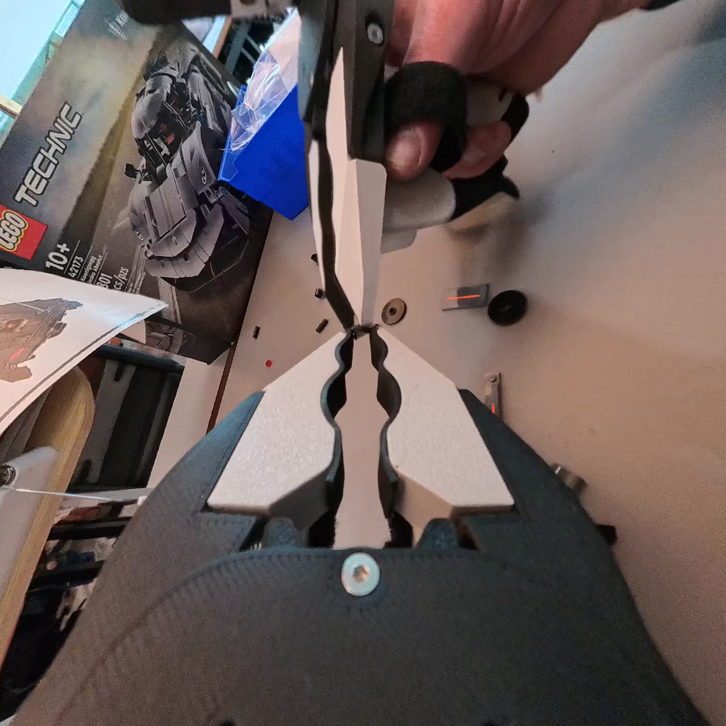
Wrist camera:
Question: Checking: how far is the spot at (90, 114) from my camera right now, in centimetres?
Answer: Its depth is about 32.7 cm.

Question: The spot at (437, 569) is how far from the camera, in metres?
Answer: Depth: 0.050 m.

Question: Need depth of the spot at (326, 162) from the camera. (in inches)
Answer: I'd estimate 6.0 in.

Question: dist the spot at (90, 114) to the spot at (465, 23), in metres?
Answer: roughly 0.418 m

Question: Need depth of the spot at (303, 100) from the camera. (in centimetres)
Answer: Depth: 15.7 cm.

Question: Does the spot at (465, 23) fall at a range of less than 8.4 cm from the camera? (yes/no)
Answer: No

